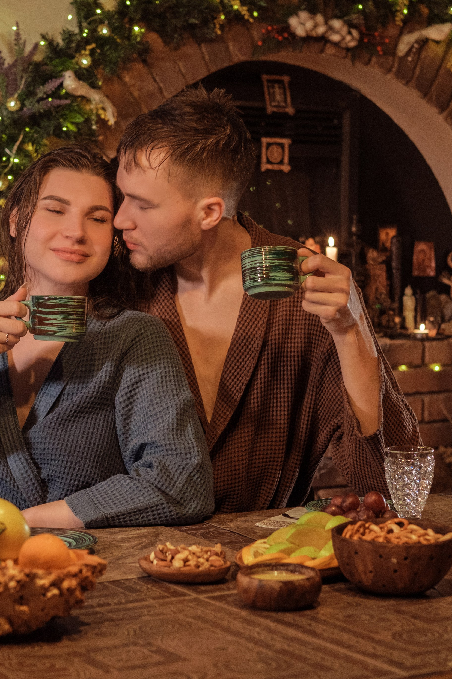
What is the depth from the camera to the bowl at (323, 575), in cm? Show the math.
Opposite edges: (234, 557), (339, 570)
Physical size across the view ≈ 11.7 cm
Size in pixels = sqrt((339 - 234)^2 + (570 - 557)^2) = 106 px
Focal length ≈ 1000 px
Distance from the camera = focal length * physical size / size in pixels = 1000 * 11.7 / 106 = 110.4 cm
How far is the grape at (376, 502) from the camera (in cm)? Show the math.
Opposite edges: (366, 494), (384, 511)
Physical size across the view ≈ 3.5 cm
Size in pixels = sqrt((384 - 366)^2 + (511 - 494)^2) = 25 px
Distance from the camera = focal length * physical size / size in pixels = 1000 * 3.5 / 25 = 140.0 cm
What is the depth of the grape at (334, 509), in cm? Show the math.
Opposite edges: (324, 506), (342, 514)
Physical size across the view ≈ 2.7 cm
Size in pixels = sqrt((342 - 324)^2 + (514 - 506)^2) = 20 px
Distance from the camera = focal length * physical size / size in pixels = 1000 * 2.7 / 20 = 135.0 cm
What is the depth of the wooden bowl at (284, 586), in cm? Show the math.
Opposite edges: (236, 584), (322, 584)
Physical size across the view ≈ 8.5 cm
Size in pixels = 322 - 236 = 86 px
Distance from the camera = focal length * physical size / size in pixels = 1000 * 8.5 / 86 = 98.8 cm
